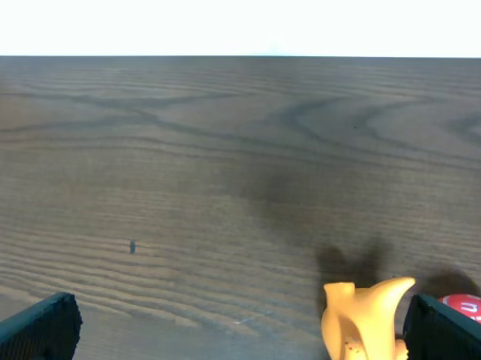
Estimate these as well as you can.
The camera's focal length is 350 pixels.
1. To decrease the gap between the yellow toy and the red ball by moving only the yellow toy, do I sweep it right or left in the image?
right
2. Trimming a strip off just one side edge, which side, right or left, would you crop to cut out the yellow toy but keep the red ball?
left
